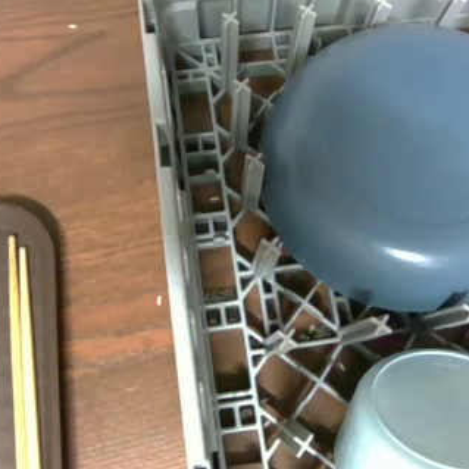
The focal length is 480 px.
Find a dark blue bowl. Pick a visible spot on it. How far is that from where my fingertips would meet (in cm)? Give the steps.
Where the fingertips would meet: at (231, 402), depth ≈ 9.5 cm
Dark blue bowl: at (415, 146), depth ≈ 28.1 cm
Forward = object depth - fingertip depth = 28.1 - 9.5 = 18.6 cm
Right of the fingertips ≈ 10.8 cm
Down from the fingertips ≈ -8.3 cm
Distance = √(forward² + right² + down²) = √(18.6² + 10.8² + (-8.3)²) = 23.1 cm
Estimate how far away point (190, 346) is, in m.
0.244
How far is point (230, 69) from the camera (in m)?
0.372
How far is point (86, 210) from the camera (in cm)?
37.4
